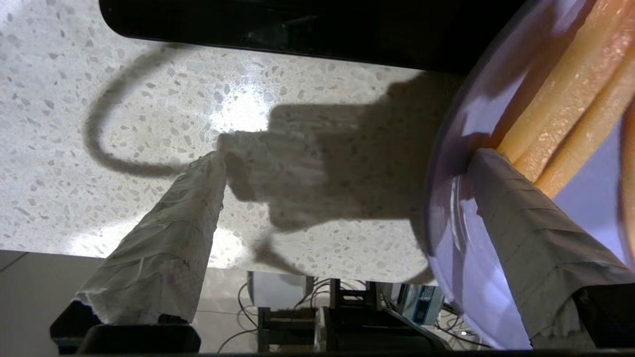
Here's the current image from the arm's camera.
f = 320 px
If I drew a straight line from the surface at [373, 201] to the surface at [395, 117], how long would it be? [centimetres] approx. 3.7 centimetres
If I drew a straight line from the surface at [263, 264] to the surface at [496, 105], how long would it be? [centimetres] approx. 12.0 centimetres
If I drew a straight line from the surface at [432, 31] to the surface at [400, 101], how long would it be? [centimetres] approx. 2.6 centimetres
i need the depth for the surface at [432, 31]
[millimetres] approx. 110 millimetres
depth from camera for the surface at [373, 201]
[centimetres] approx. 14.2 centimetres
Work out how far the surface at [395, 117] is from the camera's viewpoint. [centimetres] approx. 12.5 centimetres
